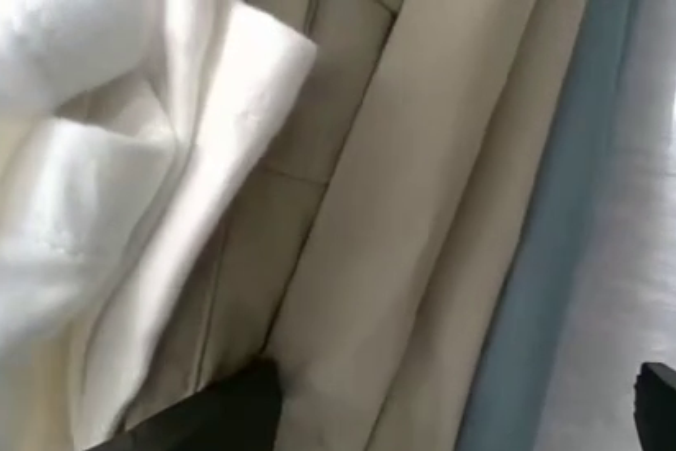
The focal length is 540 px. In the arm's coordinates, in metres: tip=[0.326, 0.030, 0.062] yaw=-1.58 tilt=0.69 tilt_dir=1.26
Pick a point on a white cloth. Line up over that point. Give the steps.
White cloth: at (50, 187)
Where the gripper would land: (527, 356)
Offset right in the picture ≈ -0.038 m
Offset up in the picture ≈ 0.040 m
Picture right, in the arm's axes = (cos(yaw), sin(yaw)) = (cos(-1.58), sin(-1.58)) = (-0.009, -1.000)
Picture up, in the arm's axes = (-sin(yaw), cos(yaw)) = (1.000, -0.009)
Move = offset right × picture right + offset up × picture up = -0.038 × (-0.009, -1.000) + 0.040 × (1.000, -0.009) = (0.040, 0.038) m
New position = tip + move = (0.326, 0.030) + (0.040, 0.038) = (0.366, 0.068) m
Length of the move = √(0.040² + 0.038²) = 0.055 m
Already lined up (within 0.02 m)? 0.055 ≥ 0.02, so no
